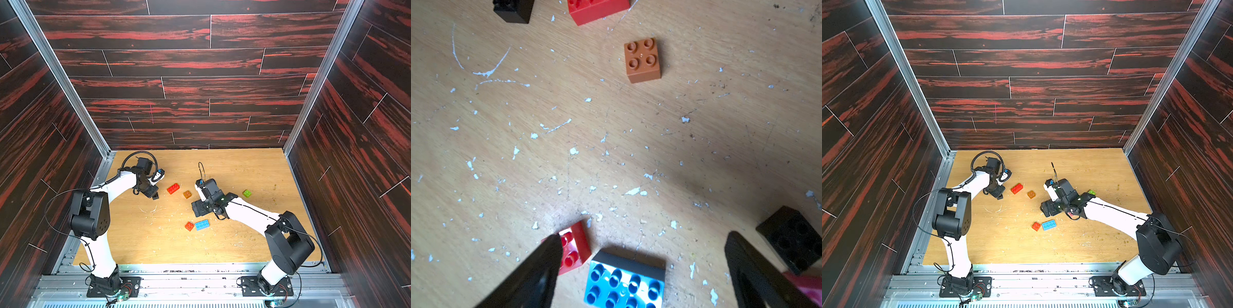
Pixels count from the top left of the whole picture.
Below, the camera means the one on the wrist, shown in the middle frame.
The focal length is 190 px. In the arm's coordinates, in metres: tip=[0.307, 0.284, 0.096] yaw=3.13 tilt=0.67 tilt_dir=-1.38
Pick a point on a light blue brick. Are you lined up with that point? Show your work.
Light blue brick: pixel (625, 282)
Going straight down, the gripper lands at: (654, 210)
Gap right in the image ≈ -0.022 m
Gap up in the image ≈ -0.050 m
Image right, in the arm's axes = (cos(yaw), sin(yaw)) = (cos(3.13), sin(3.13)) = (-1.000, 0.012)
Image up, in the arm's axes = (-sin(yaw), cos(yaw)) = (-0.012, -1.000)
Move = gap right · image right + gap up · image up = -0.022 · (-1.000, 0.012) + (-0.050) · (-0.012, -1.000) = (0.023, 0.050) m
Goal = tip + move = (0.307, 0.284) + (0.023, 0.050) = (0.330, 0.334) m
Distance to move = √(0.023² + 0.050²) = 0.055 m
Lined up (within 0.02 m)? 0.055 ≥ 0.02, so no
